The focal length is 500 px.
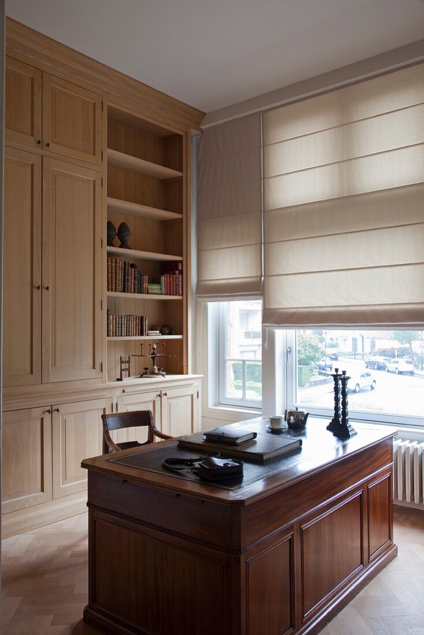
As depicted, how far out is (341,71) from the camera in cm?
401

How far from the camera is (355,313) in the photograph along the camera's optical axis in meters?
3.92

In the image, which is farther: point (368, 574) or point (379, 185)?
point (379, 185)

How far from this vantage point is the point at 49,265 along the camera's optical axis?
143 inches

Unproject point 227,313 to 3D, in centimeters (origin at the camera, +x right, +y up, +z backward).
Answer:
(15, 4, -505)

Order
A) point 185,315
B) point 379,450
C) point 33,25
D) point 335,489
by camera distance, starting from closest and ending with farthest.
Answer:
point 335,489
point 379,450
point 33,25
point 185,315

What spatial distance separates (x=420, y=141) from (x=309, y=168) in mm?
902

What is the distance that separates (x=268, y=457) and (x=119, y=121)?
3.46 meters

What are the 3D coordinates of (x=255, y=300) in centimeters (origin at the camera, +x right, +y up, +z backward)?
(40, 16, -461)

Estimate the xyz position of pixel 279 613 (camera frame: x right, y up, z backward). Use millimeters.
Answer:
(277, -1210, -2043)

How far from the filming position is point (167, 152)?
16.5 ft

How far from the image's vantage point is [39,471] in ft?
11.4

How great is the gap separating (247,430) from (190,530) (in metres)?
0.93

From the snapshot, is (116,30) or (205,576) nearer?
(205,576)

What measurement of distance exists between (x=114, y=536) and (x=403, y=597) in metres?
1.54

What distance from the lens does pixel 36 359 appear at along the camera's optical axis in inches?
139

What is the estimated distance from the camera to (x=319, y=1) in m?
3.15

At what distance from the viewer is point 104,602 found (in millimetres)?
2279

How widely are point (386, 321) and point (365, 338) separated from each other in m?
0.42

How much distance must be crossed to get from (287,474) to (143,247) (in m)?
3.18

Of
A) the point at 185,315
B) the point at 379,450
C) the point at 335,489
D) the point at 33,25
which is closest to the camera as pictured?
the point at 335,489

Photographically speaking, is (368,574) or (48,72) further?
(48,72)

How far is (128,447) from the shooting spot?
3.21 metres
